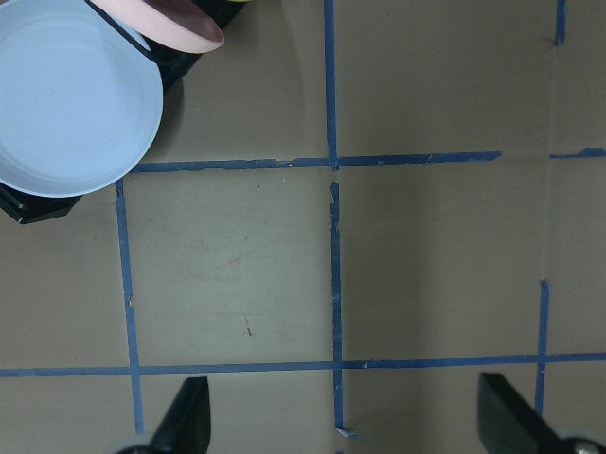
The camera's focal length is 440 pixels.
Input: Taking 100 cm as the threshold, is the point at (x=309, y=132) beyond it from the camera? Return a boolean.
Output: false
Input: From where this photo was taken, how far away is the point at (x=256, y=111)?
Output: about 47.7 cm
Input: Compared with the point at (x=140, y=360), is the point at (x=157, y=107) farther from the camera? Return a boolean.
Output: false
